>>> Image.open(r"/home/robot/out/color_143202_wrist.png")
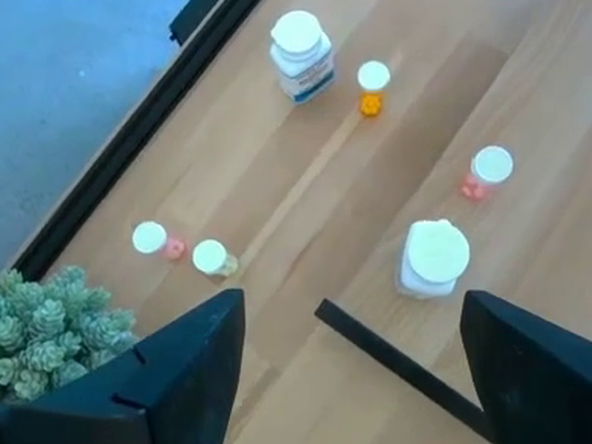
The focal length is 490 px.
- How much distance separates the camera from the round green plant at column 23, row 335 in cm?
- 34.0 centimeters
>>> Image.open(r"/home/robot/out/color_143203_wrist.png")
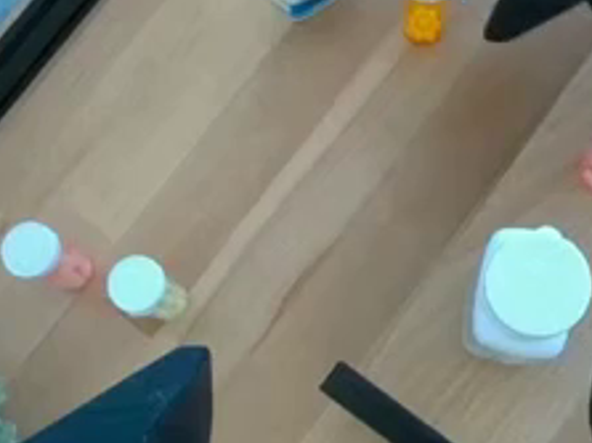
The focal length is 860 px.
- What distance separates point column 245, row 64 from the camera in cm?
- 48.5 centimeters
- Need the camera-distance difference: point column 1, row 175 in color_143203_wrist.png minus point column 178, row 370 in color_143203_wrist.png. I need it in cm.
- 38.5 centimeters
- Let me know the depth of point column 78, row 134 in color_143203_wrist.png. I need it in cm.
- 48.6 centimeters
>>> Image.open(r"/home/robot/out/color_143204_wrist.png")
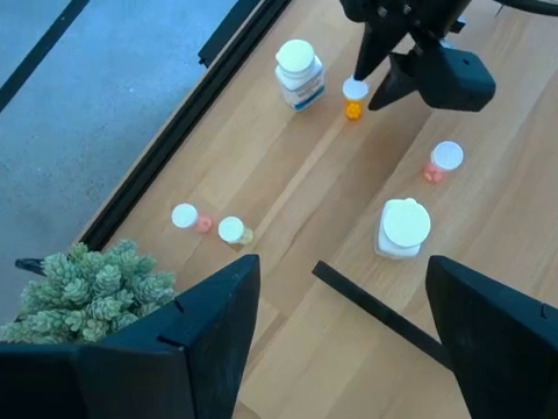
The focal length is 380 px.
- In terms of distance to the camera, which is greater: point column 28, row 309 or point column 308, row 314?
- Point column 308, row 314
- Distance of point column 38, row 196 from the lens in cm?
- 148.8 centimeters
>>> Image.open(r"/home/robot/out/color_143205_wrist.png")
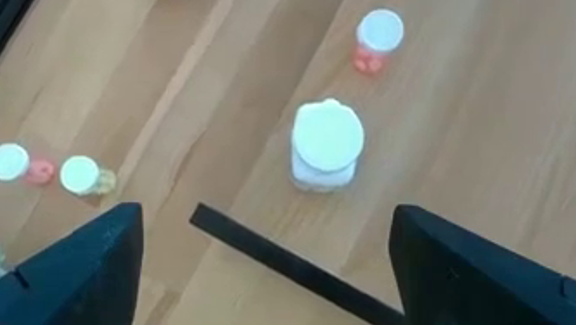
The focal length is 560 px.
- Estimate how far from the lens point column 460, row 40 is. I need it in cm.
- 42.0 centimeters
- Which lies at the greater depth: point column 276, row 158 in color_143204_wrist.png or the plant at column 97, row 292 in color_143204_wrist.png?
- Point column 276, row 158 in color_143204_wrist.png
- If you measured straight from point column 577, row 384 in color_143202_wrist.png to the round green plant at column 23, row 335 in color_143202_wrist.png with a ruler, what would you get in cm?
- 36.2 centimeters
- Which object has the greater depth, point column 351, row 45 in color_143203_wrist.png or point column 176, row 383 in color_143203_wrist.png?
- Point column 351, row 45 in color_143203_wrist.png
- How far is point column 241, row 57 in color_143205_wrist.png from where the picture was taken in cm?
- 46.2 centimeters
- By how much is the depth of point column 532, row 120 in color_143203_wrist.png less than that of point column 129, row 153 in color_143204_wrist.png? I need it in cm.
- 98.1 centimeters
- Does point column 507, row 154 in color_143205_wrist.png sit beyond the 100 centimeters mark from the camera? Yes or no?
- No
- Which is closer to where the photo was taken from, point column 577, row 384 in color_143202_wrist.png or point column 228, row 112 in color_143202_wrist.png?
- Point column 577, row 384 in color_143202_wrist.png
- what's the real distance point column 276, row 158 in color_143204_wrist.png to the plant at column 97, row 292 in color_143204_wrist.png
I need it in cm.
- 24.8 centimeters
